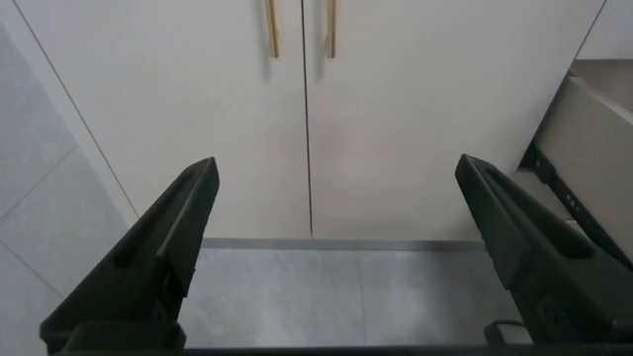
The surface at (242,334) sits 716mm from the camera.
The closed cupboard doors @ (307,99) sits 530mm from the camera.
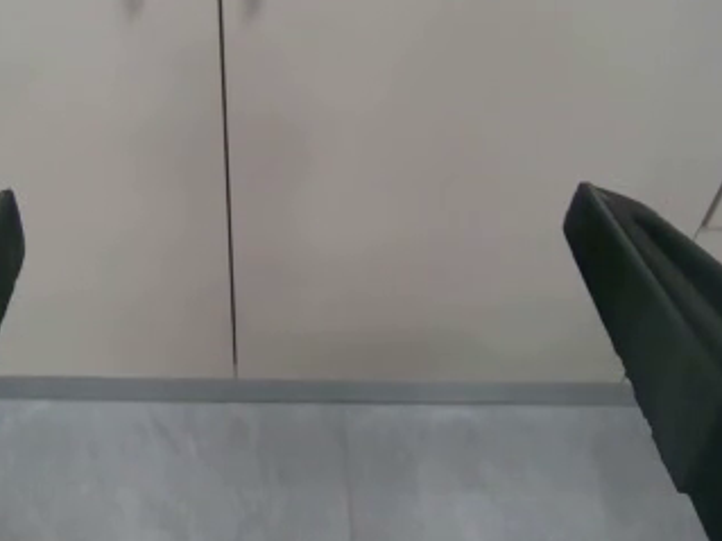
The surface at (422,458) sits 848mm from the camera.
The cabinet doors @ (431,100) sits 560mm from the camera.
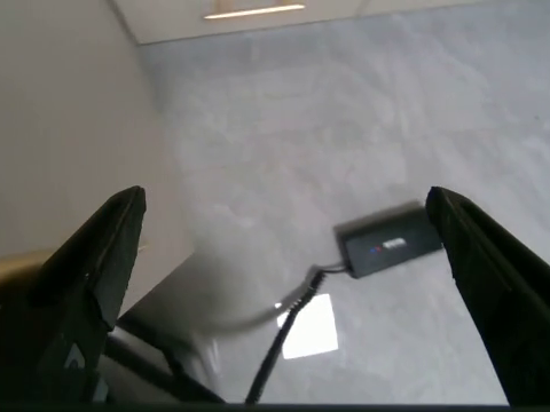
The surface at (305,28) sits 812mm from the camera.
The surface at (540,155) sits 895mm from the camera.
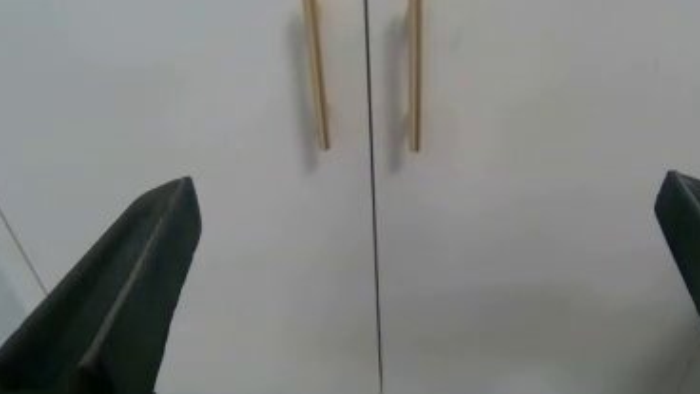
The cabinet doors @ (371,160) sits 596mm from the camera.
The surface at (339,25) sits 514mm from the camera.
